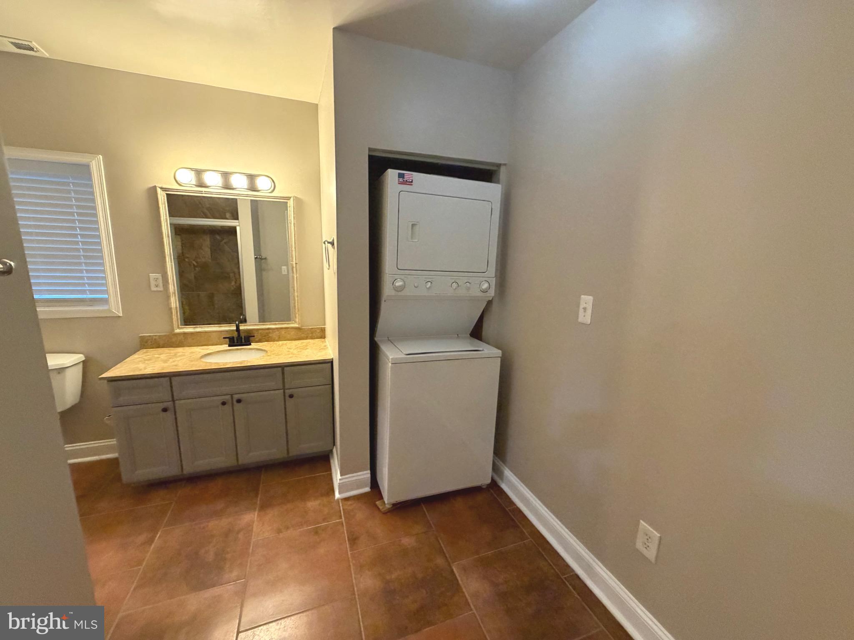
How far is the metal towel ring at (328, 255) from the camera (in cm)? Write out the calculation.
Opposite edges: (328, 239), (330, 269)
True size ≈ 16.7 cm
Size in pixels = √((330 − 328)² + (269 − 239)²) = 30 px
Focal length ≈ 350 px
Depth = focal length × true size / size in pixels = 350 × 16.7 / 30 = 194.8 cm
